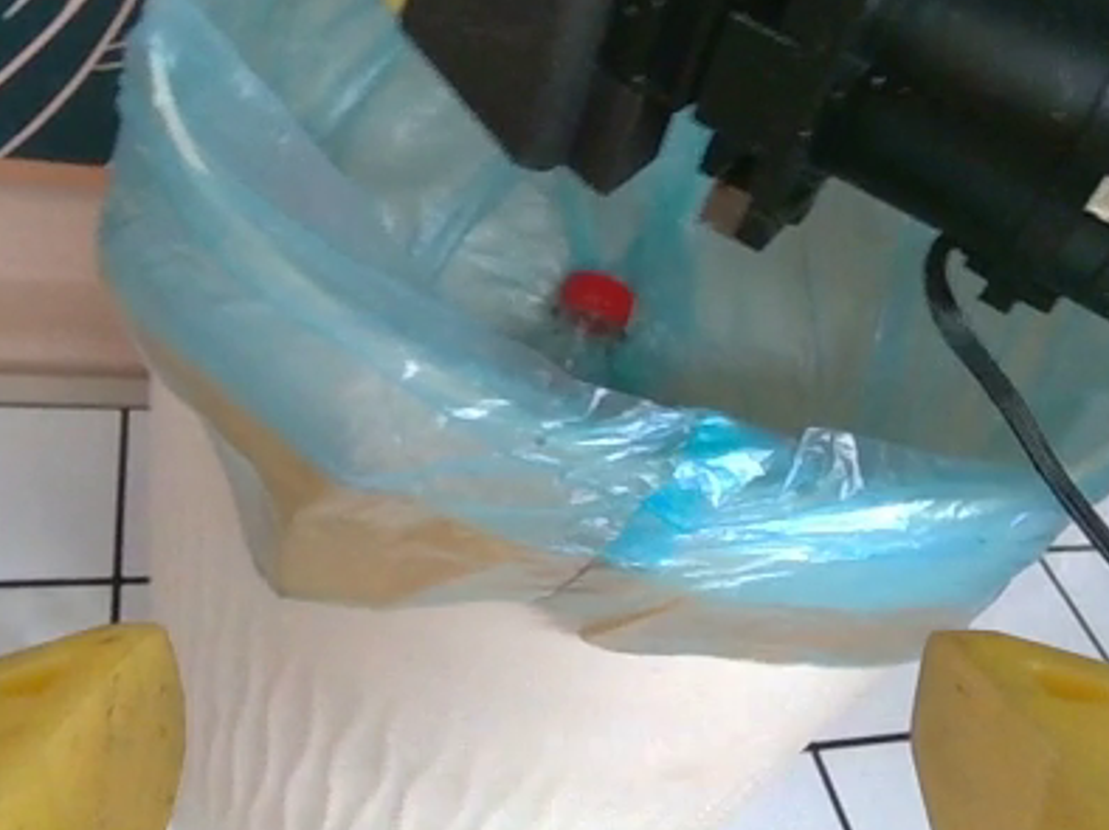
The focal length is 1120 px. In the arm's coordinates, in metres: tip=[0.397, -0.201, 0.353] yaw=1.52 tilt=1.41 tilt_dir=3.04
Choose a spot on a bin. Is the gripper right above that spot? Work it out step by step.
Bin: at (482, 724)
Spot straight below the gripper: below the image
Offset right in the image ≈ 0.027 m
Offset up in the image ≈ 0.081 m
Image right, in the arm's axes = (cos(yaw), sin(yaw)) = (cos(1.52), sin(1.52)) = (0.051, 0.999)
Image up, in the arm's axes = (-sin(yaw), cos(yaw)) = (-0.999, 0.051)
Move = offset right × image right + offset up × image up = 0.027 × (0.051, 0.999) + 0.081 × (-0.999, 0.051) = (-0.080, 0.031) m
Target = tip + move = (0.397, -0.201) + (-0.080, 0.031) = (0.317, -0.170) m
Length of the move = √((-0.080)² + 0.031²) = 0.086 m
Lined up (within 0.02 m)? 0.086 ≥ 0.02, so no
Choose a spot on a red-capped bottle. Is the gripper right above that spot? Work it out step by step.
Red-capped bottle: at (603, 302)
Spot straight below the gripper: below the image
Offset right in the image ≈ 0.078 m
Offset up in the image ≈ 0.299 m
Image right, in the arm's axes = (cos(yaw), sin(yaw)) = (cos(1.52), sin(1.52)) = (0.051, 0.999)
Image up, in the arm's axes = (-sin(yaw), cos(yaw)) = (-0.999, 0.051)
Move = offset right × image right + offset up × image up = 0.078 × (0.051, 0.999) + 0.299 × (-0.999, 0.051) = (-0.295, 0.093) m
Target = tip + move = (0.397, -0.201) + (-0.295, 0.093) = (0.102, -0.108) m
Length of the move = √((-0.295)² + 0.093²) = 0.309 m
Lined up (within 0.02 m)? 0.309 ≥ 0.02, so no
